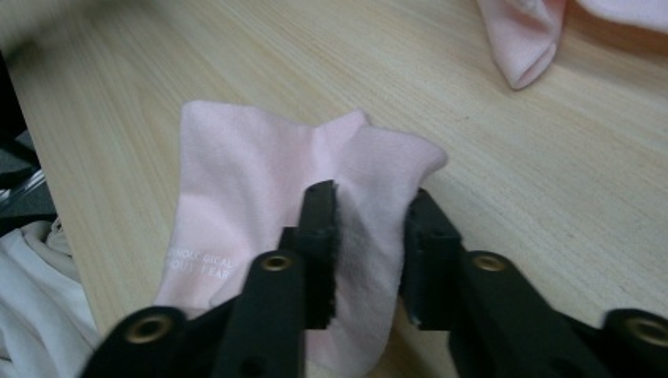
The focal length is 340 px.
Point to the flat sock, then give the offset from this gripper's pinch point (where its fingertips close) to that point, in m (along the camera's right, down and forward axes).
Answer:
(252,196), offset (-0.033, -0.004, -0.010)

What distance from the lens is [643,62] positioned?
126mm

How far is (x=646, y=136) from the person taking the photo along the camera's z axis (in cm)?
11.5

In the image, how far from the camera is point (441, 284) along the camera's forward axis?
0.068m

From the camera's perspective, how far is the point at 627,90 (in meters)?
0.123

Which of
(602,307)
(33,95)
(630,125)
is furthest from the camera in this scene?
(33,95)

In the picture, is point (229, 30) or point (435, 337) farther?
point (229, 30)

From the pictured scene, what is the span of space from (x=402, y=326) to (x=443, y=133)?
0.241 ft

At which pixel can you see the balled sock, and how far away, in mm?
[523, 37], 128 mm

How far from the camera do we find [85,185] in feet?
0.565

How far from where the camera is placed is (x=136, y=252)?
0.479ft

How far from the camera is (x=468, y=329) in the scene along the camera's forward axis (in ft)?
0.197

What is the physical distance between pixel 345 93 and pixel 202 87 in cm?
8.1

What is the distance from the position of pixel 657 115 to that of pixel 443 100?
0.233 feet

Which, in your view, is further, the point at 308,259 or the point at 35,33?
the point at 35,33

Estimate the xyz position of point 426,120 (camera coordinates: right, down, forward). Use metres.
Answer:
(0.037, -0.028, 0.138)

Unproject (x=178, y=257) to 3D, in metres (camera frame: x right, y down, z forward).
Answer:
(-0.049, 0.022, 0.109)

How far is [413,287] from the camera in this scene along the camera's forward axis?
2.78 inches

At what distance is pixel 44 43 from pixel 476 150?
0.307 meters
